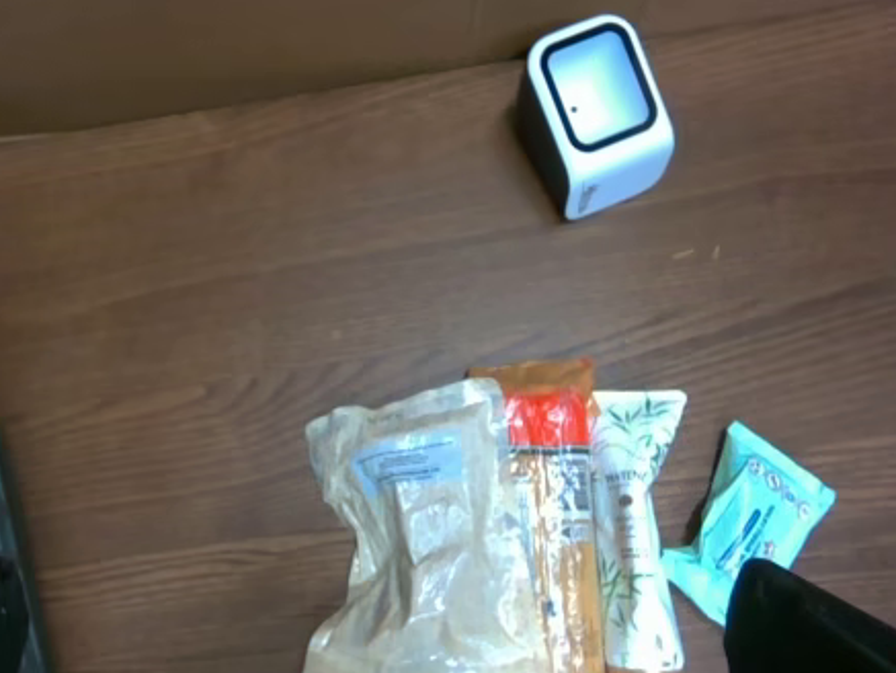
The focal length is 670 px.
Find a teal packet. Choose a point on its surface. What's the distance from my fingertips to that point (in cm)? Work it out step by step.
Where the fingertips would meet: at (359, 597), depth ≈ 9.5 cm
Teal packet: at (769, 501), depth ≈ 44.9 cm
Forward = object depth - fingertip depth = 44.9 - 9.5 = 35.4 cm
Right of the fingertips ≈ 27.6 cm
Down from the fingertips ≈ 6.1 cm
Straight-line distance = sqrt(forward^2 + right^2 + down^2) = sqrt(35.4^2 + 27.6^2 + 6.1^2) = 45.3 cm
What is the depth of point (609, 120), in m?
0.493
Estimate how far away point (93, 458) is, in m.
0.517
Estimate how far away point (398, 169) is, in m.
0.570
